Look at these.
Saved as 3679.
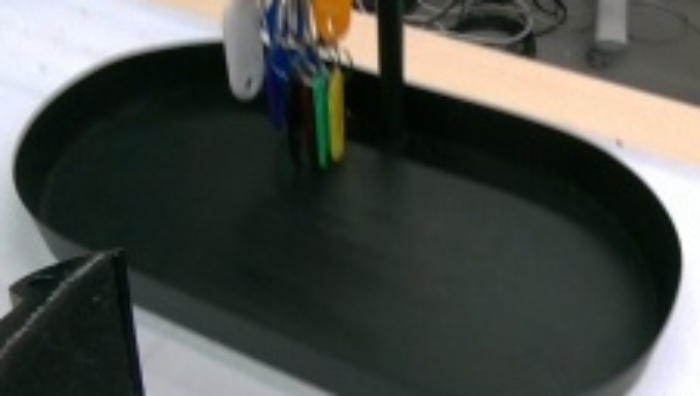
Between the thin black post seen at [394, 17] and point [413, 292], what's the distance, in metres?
They're about 0.119 m apart.

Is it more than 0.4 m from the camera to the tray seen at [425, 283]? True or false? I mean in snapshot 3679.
false

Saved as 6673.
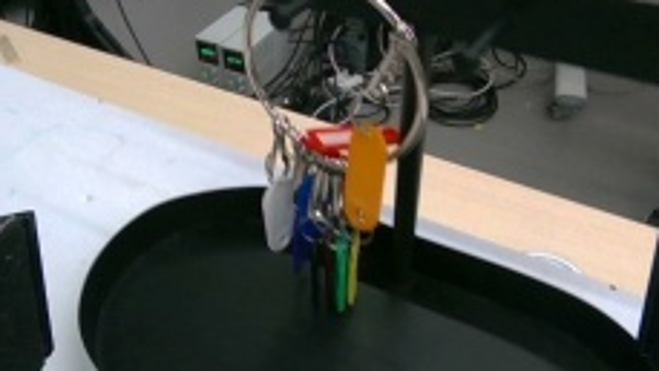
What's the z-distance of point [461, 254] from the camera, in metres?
I'd say 0.341 m.

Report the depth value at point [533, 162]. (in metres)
Estimated at 1.491 m.

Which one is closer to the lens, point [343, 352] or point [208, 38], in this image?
I'd say point [343, 352].

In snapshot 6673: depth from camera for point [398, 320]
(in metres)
Maybe 0.345 m.

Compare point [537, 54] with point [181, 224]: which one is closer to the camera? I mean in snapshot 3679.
Point [181, 224].

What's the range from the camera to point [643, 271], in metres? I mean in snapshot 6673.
0.395 m, roughly.

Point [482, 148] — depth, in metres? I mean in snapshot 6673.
1.531 m, roughly.

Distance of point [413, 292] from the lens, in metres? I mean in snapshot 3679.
Estimated at 0.283 m.

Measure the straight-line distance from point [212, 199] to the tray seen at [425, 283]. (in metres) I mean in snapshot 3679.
0.113 m

